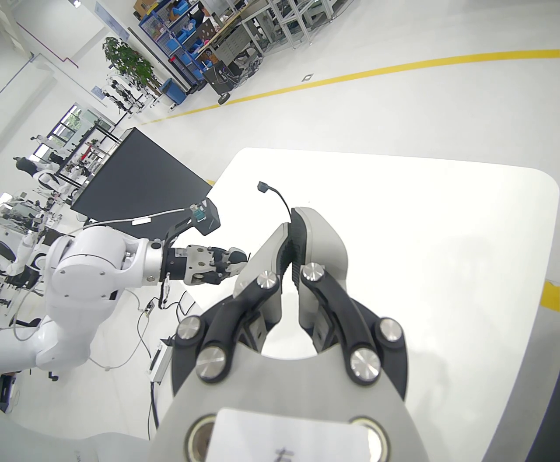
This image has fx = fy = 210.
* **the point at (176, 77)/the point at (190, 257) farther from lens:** the point at (176, 77)
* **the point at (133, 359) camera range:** 1.75 m
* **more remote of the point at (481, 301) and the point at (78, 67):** the point at (78, 67)
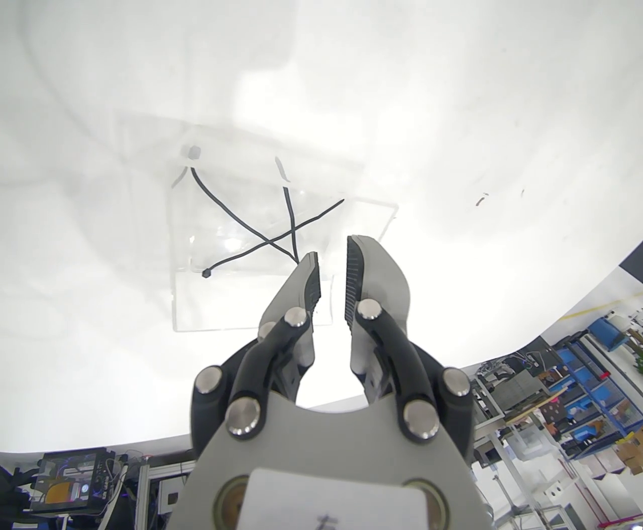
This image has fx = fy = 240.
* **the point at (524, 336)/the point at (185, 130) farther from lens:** the point at (524, 336)
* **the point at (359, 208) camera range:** 0.16 m
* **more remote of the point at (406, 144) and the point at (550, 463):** the point at (550, 463)
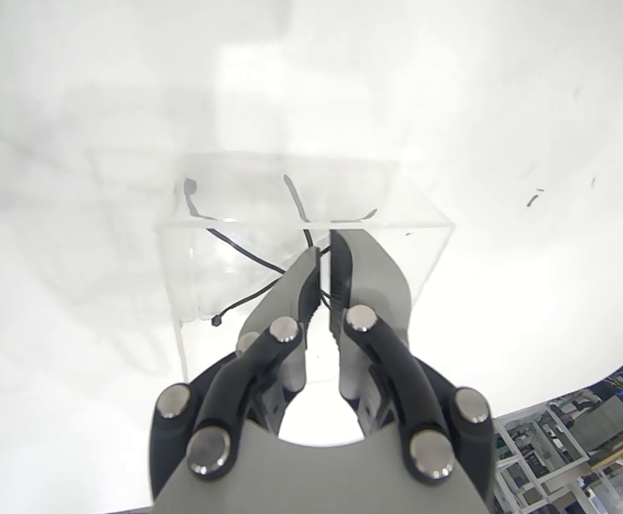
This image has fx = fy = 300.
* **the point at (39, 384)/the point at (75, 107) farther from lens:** the point at (39, 384)
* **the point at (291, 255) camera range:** 0.15 m
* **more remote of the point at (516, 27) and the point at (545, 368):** the point at (545, 368)
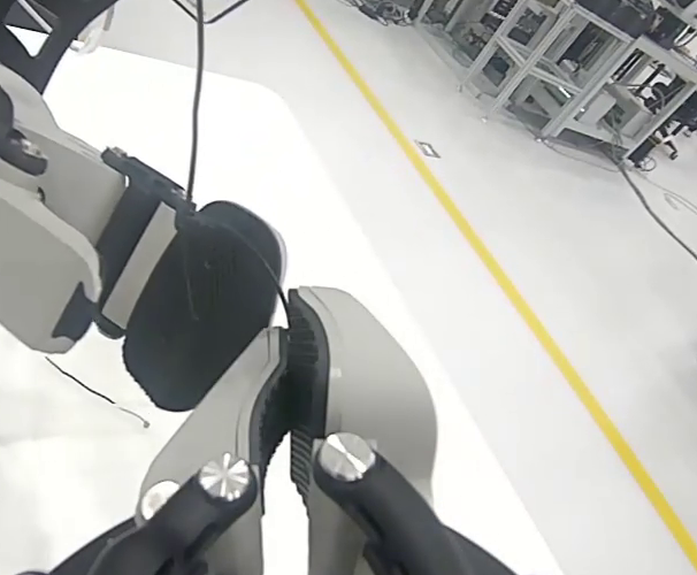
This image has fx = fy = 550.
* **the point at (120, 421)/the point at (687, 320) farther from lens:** the point at (687, 320)
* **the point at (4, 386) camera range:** 0.38 m
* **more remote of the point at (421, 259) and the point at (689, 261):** the point at (689, 261)
